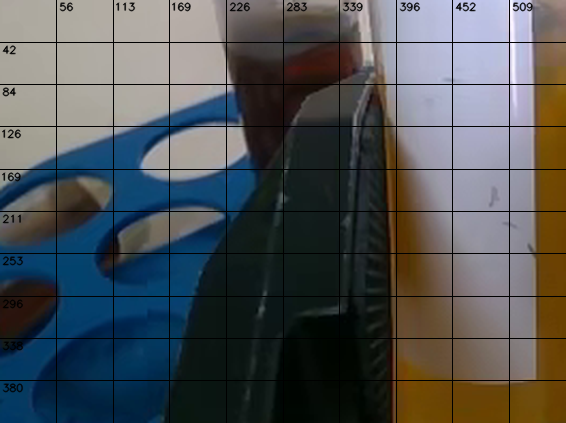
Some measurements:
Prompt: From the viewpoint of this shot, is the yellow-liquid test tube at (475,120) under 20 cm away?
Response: yes

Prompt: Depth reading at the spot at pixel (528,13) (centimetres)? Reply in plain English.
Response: Looking through the camera, the spot at pixel (528,13) is about 8.5 cm away.

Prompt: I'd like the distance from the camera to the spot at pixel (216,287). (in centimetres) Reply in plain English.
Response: The spot at pixel (216,287) lies at roughly 7.1 cm from the camera.

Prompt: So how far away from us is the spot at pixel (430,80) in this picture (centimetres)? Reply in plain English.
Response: Measured from the camera, the spot at pixel (430,80) is 8.9 cm away.

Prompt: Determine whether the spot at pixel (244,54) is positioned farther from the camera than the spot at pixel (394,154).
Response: yes

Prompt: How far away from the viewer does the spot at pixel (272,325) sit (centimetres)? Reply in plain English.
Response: The spot at pixel (272,325) is at a depth of 6.7 cm.

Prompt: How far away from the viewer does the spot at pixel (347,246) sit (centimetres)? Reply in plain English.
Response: The estimated depth of the spot at pixel (347,246) from the camera is 7.1 cm.

